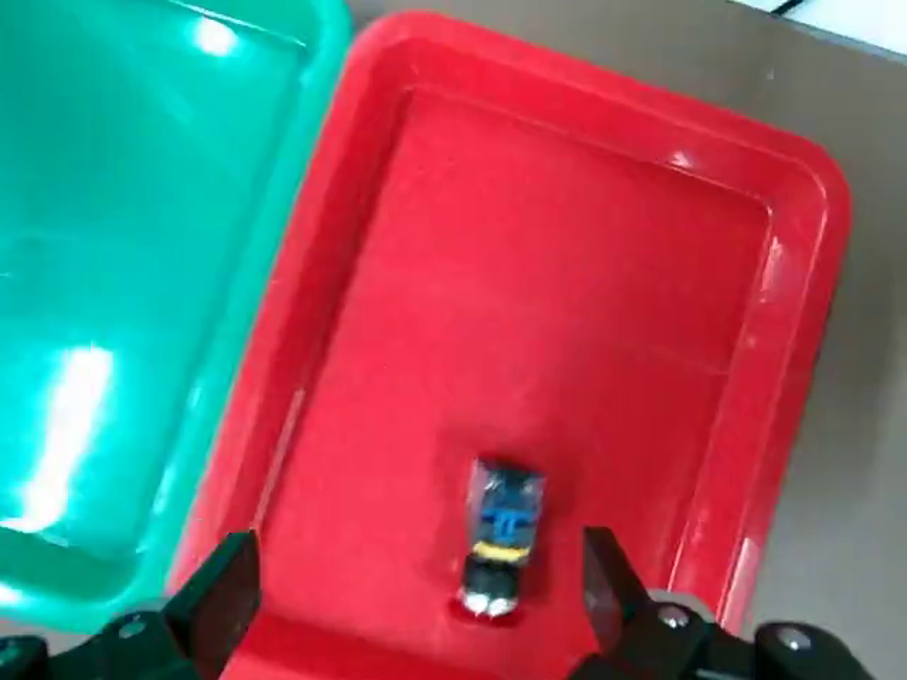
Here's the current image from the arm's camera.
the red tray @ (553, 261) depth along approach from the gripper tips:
149mm
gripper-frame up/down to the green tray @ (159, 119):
Up 156mm
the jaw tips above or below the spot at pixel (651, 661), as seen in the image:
Above
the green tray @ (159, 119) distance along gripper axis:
150mm
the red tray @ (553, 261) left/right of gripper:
Right
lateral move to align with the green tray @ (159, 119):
Left 148mm
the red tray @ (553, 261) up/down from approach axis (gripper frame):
Up 81mm
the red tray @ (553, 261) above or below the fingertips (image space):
Above
